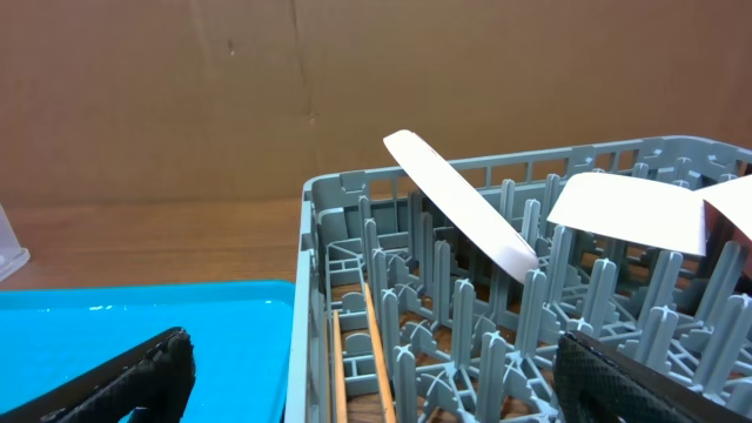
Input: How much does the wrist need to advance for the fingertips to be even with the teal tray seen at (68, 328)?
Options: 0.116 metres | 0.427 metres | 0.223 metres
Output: 0.223 metres
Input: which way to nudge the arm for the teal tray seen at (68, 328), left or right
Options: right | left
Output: left
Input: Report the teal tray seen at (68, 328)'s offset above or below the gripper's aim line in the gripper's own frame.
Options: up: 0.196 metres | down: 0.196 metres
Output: down: 0.196 metres
